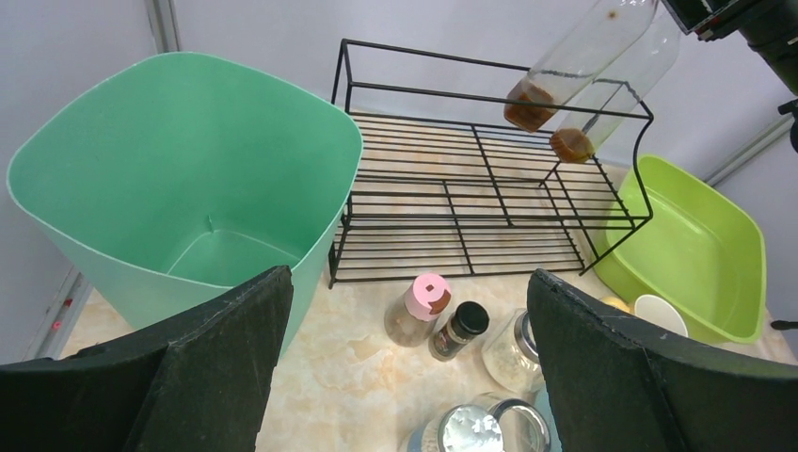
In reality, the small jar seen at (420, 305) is 0.053 m wide.
